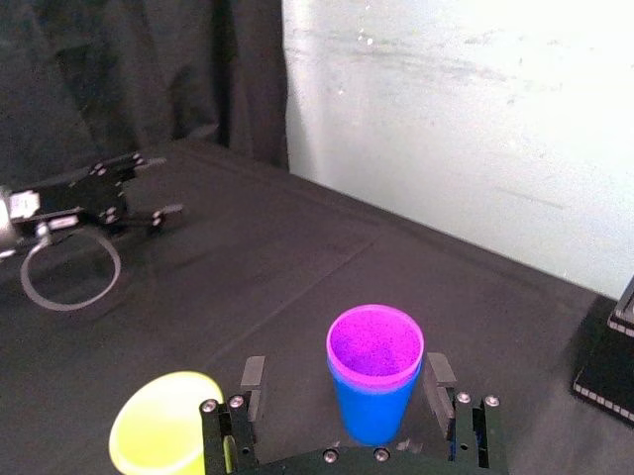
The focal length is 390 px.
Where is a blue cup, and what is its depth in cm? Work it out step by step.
Position in the image: (371, 410)
Edges: (330, 370), (417, 380)
Size in pixels = √((417 - 330)² + (380 - 370)²) = 88 px
Actual size ≈ 5.7 cm
Distance from the camera = focal length · actual size / size in pixels = 390 · 5.7 / 88 = 25.3 cm
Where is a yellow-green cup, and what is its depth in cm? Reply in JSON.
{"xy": [163, 433], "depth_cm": 25.0}
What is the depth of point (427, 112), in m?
0.762
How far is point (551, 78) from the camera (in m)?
0.585
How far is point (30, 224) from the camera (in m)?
0.361
